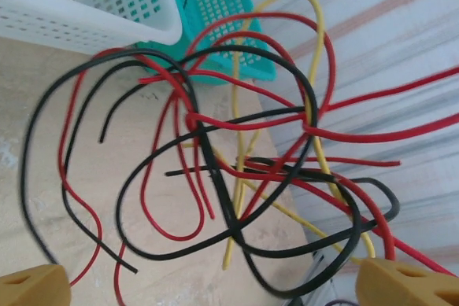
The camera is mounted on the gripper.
Q: The white basket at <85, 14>: left or right of the hand? Reply in plain English.
A: Relative to the end effector, the white basket falls on the left.
Q: How far ahead of the fingertips is the white basket, measured along the gripper's pointing direction? Reply in plain English.
A: For the fingertips to be even with the white basket, the arm must advance 179 mm.
Q: How much higher or lower than the tool line is the white basket, as seen by the wrist camera? Reply in plain English.
A: Measured in the wrist cam image, the white basket's vertical distance from the end effector's aim line is 72 mm up.
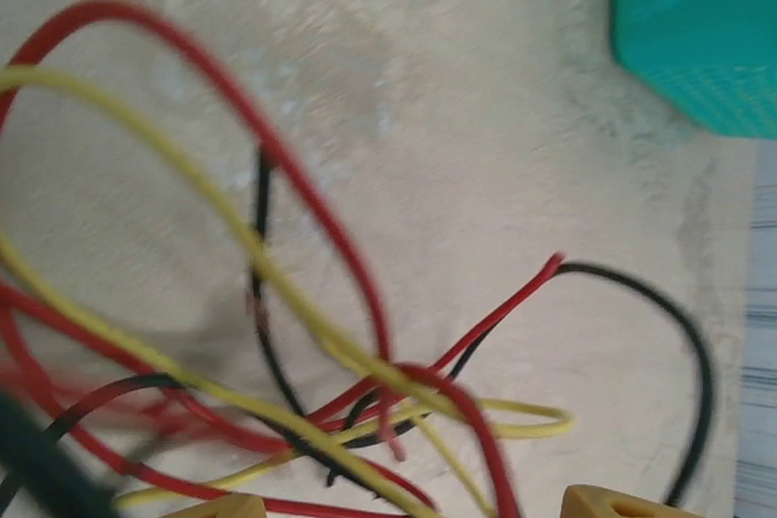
Q: The teal basket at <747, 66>: left or right of the hand? Reply in plain English.
A: Relative to the end effector, the teal basket falls on the right.
Q: How far ahead of the fingertips is the teal basket, measured along the gripper's pointing direction? Reply in plain English.
A: For the fingertips to be even with the teal basket, the arm must advance 209 mm.
Q: How much higher or lower than the tool line is the teal basket, as seen by the wrist camera? Reply in plain English.
A: Measured in the wrist cam image, the teal basket's vertical distance from the end effector's aim line is 72 mm up.
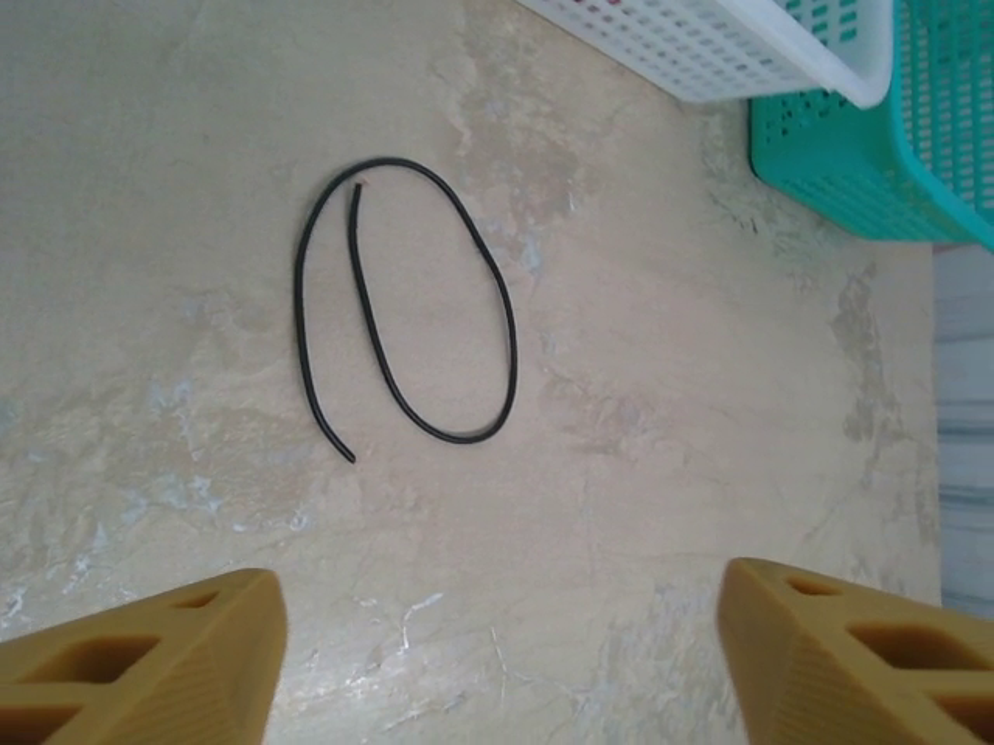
Q: The white basket at <705, 50>: left or right of the hand? Reply in plain English.
A: Relative to the end effector, the white basket at <705, 50> falls on the right.
Q: How far ahead of the fingertips is the teal basket at <898, 169>, measured along the gripper's pointing direction? Reply in plain English.
A: For the fingertips to be even with the teal basket at <898, 169>, the arm must advance 291 mm.
Q: How much higher or lower than the tool line is the teal basket at <898, 169>, as seen by the wrist camera? Reply in plain English.
A: Measured in the wrist cam image, the teal basket at <898, 169>'s vertical distance from the end effector's aim line is 24 mm up.
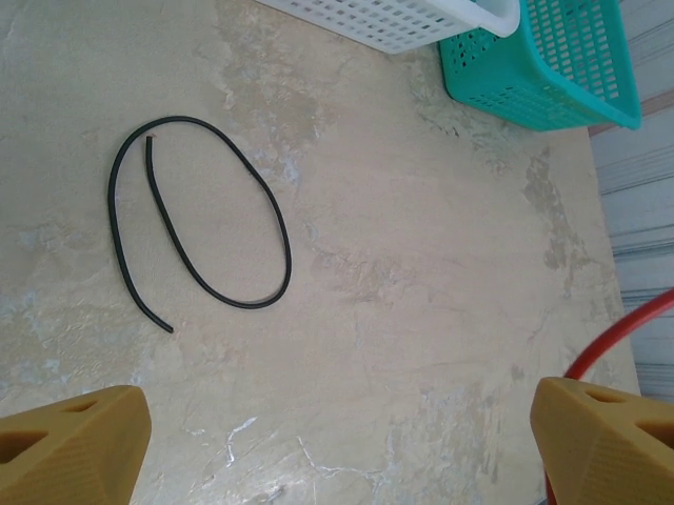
Q: The white basket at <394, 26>: left or right of the hand? Reply in plain English.
A: Relative to the end effector, the white basket falls on the right.
Q: How far ahead of the fingertips is the white basket, measured along the gripper's pointing direction? Reply in plain English.
A: For the fingertips to be even with the white basket, the arm must advance 291 mm.
Q: How much higher or lower than the tool line is the white basket, as seen by the wrist camera? Reply in plain English.
A: Measured in the wrist cam image, the white basket's vertical distance from the end effector's aim line is 89 mm up.
